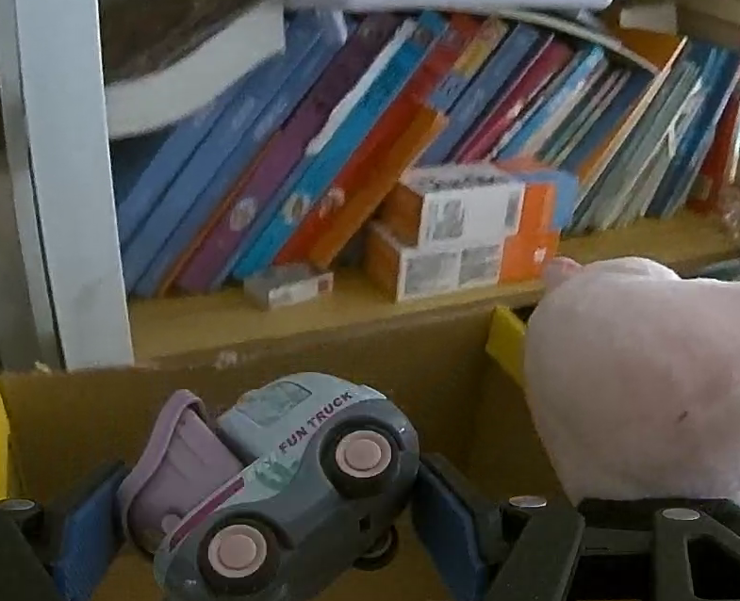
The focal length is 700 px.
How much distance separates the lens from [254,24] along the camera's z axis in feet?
1.225

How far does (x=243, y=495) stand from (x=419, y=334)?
0.686 ft

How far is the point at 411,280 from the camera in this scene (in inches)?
19.17

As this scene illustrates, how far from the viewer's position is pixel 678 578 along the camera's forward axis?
7.6 centimetres

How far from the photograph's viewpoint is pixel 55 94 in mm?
297

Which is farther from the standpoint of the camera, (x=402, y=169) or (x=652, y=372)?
(x=402, y=169)

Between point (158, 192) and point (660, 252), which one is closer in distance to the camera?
point (158, 192)

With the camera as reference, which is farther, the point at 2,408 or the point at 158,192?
the point at 158,192

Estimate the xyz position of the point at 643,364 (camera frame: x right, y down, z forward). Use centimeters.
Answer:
(6.7, 1.5, 16.1)

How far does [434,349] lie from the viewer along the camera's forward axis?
1.074 feet

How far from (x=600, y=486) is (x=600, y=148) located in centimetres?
47.2

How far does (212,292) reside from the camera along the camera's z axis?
48.1 cm

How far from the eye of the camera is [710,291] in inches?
6.53

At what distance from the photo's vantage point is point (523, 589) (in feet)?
0.258

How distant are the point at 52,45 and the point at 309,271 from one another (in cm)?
24.9

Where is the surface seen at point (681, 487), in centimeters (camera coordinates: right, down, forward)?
(7.7, 4.5, 15.7)

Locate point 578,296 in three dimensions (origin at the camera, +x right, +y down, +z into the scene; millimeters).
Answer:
(57, -1, 186)

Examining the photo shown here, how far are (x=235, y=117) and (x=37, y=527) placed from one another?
0.379m

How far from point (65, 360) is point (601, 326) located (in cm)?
29.9

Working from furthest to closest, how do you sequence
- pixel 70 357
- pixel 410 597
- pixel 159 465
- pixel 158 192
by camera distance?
1. pixel 158 192
2. pixel 70 357
3. pixel 410 597
4. pixel 159 465

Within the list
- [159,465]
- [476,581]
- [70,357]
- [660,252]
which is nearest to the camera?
[476,581]

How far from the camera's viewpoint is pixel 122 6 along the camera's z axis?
1.758 feet

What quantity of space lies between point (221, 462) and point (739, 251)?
65.7cm
